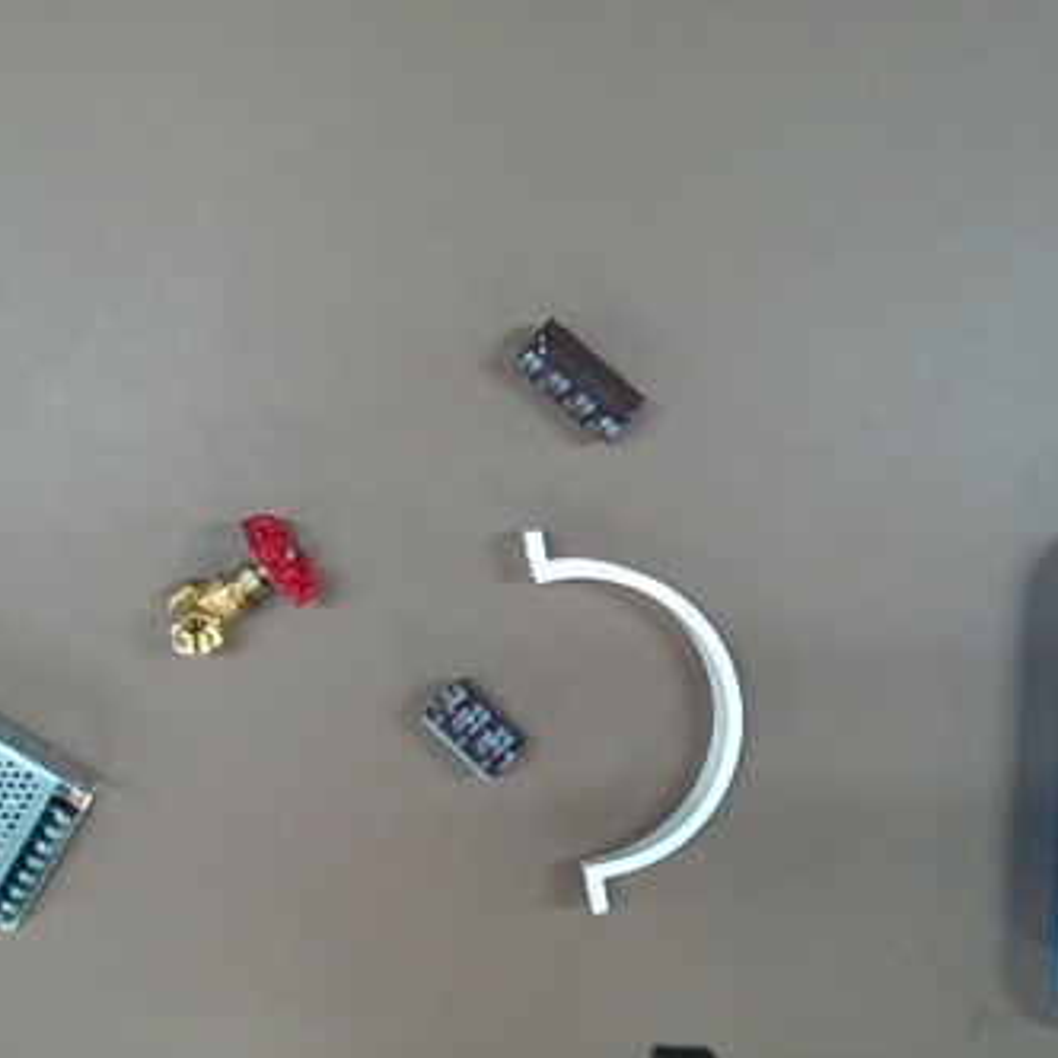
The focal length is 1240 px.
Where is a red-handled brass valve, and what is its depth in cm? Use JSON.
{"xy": [199, 603], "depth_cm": 60.8}
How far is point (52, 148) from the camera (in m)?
0.612
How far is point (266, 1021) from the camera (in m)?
0.665
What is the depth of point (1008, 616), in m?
0.635
